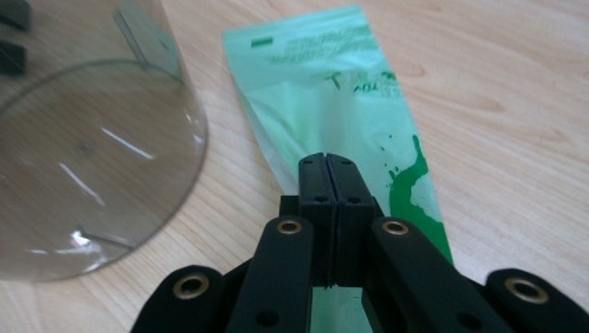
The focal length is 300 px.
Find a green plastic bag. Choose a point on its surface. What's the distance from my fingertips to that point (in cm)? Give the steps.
Where the fingertips would meet: at (317, 183), depth ≈ 11.2 cm
Green plastic bag: at (324, 100), depth ≈ 18.2 cm
Forward = object depth - fingertip depth = 18.2 - 11.2 = 7.0 cm
Right of the fingertips ≈ 0.9 cm
Down from the fingertips ≈ -4.6 cm
Distance = √(forward² + right² + down²) = √(7.0² + 0.9² + (-4.6)²) = 8.4 cm
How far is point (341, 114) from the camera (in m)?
0.18
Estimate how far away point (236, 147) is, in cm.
17.4
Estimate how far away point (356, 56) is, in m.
0.20
